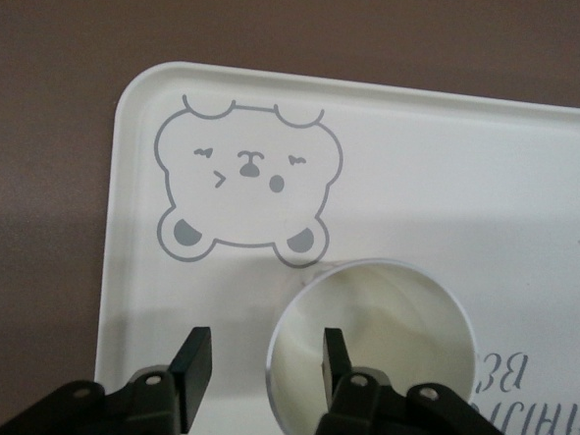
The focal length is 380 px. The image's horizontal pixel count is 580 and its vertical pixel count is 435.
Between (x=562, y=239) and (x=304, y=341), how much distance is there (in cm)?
17.0

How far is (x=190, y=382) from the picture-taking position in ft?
0.428

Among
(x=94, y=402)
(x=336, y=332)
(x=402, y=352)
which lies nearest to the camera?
(x=94, y=402)

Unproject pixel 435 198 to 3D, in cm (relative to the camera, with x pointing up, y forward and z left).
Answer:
(1.1, 22.3, -8.5)

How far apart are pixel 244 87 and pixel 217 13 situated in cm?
4.6

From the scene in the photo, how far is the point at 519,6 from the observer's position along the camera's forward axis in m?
0.234

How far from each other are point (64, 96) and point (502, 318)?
0.280 meters

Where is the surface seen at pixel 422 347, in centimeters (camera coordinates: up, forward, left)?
(-6.4, 18.7, -6.5)

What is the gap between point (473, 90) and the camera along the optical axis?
229 millimetres

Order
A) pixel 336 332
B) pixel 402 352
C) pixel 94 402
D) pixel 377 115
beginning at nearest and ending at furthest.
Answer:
1. pixel 94 402
2. pixel 336 332
3. pixel 402 352
4. pixel 377 115

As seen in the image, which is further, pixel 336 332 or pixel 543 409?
pixel 543 409

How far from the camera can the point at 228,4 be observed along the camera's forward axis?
0.701ft

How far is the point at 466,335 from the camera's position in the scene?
17.2cm

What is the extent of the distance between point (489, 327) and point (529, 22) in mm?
189

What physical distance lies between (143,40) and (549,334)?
293 millimetres

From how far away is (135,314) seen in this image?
0.202 m

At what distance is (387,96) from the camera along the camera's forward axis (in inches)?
8.46

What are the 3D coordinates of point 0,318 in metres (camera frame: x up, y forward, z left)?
(-0.053, 0.198, 0.152)

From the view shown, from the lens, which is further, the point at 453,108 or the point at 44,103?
the point at 453,108

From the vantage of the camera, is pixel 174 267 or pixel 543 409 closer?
pixel 174 267

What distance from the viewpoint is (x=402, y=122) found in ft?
0.726

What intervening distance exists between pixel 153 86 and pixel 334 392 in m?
0.172

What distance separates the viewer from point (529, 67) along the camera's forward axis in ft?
0.766
